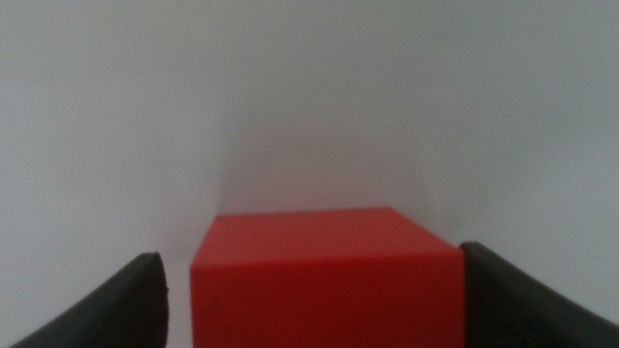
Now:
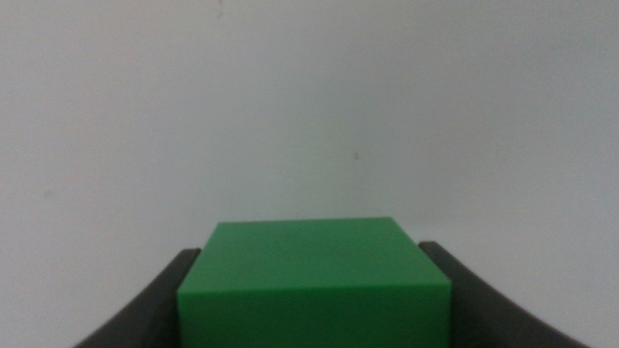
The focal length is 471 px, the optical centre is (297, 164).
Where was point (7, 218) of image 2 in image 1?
out of view
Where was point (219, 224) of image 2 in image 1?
moved
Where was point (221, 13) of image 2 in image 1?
out of view
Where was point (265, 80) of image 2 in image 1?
out of view
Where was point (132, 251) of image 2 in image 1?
out of view
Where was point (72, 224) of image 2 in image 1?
out of view
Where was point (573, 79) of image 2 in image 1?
out of view
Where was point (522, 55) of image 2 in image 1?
out of view
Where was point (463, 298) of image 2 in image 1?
on the gripper
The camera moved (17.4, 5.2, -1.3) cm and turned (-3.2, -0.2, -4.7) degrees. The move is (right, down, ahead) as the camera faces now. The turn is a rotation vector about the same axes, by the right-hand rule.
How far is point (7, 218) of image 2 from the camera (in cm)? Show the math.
Match in image 1: out of view, so can't triangulate
Estimated depth ≈ 17.4 cm
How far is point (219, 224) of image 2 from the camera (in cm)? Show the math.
Match in image 1: it moved, so can't triangulate
Estimated depth ≈ 14.3 cm
